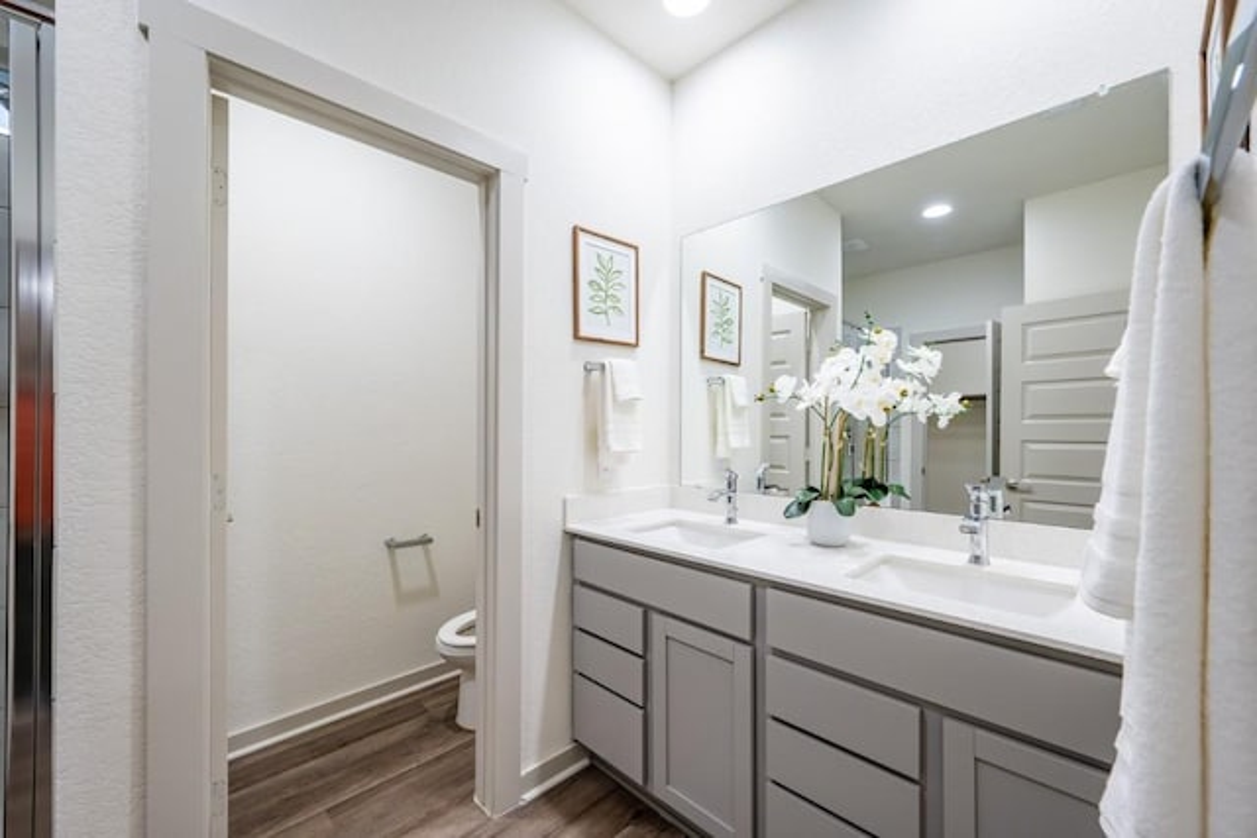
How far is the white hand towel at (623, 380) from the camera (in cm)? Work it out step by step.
Edges: (623, 358), (623, 402)
Actual size: about 16.2 cm
Size in pixels = 402 - 358 = 44 px
Focal length: about 520 px
Distance = focal length * actual size / size in pixels = 520 * 16.2 / 44 = 191.5 cm
